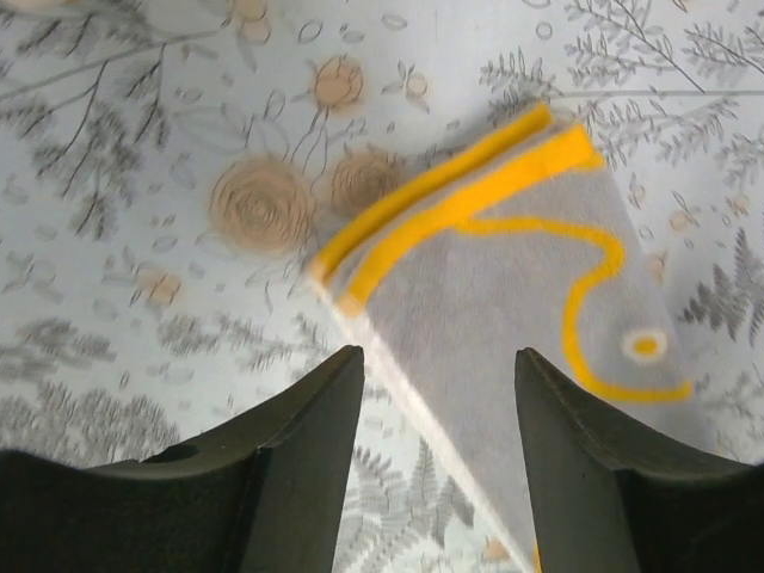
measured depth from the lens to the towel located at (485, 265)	21.9 centimetres
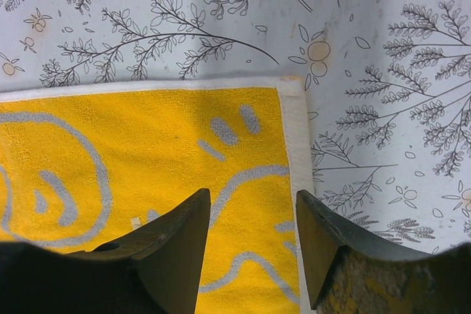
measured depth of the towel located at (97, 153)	20.6 centimetres
